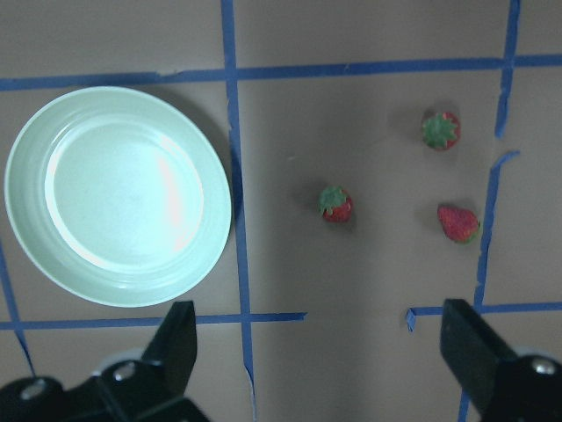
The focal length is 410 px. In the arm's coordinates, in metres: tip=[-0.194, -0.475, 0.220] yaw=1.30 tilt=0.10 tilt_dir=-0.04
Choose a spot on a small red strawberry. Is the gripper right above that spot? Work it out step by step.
Small red strawberry: at (336, 206)
Going straight down, the gripper lands at: (300, 177)
Error right in the image ≈ 0.032 m
Error up in the image ≈ -0.023 m
Image right, in the arm's axes = (cos(yaw), sin(yaw)) = (cos(1.30), sin(1.30)) = (0.267, 0.964)
Image up, in the arm's axes = (-sin(yaw), cos(yaw)) = (-0.964, 0.267)
Move = error right · image right + error up · image up = 0.032 · (0.267, 0.964) + (-0.023) · (-0.964, 0.267) = (0.031, 0.025) m
Target = tip + move = (-0.194, -0.475) + (0.031, 0.025) = (-0.163, -0.450) m
Length of the move = √(0.031² + 0.025²) = 0.040 m
Lined up (within 0.02 m)? 0.040 ≥ 0.02, so no
